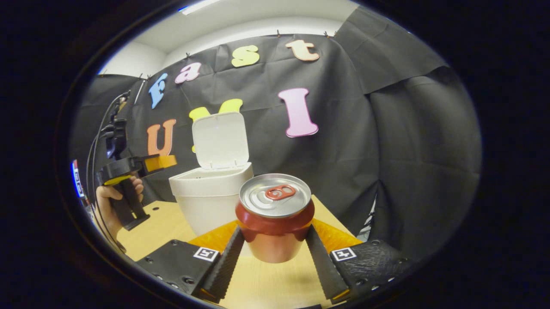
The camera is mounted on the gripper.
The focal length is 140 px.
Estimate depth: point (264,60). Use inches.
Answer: Its depth is about 26.8 in.
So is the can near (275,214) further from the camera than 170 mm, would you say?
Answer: no
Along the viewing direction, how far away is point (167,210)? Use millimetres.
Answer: Close to 583 mm.
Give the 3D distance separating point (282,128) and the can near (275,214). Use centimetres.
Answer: approx 63.5 cm
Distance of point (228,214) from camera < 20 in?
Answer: yes
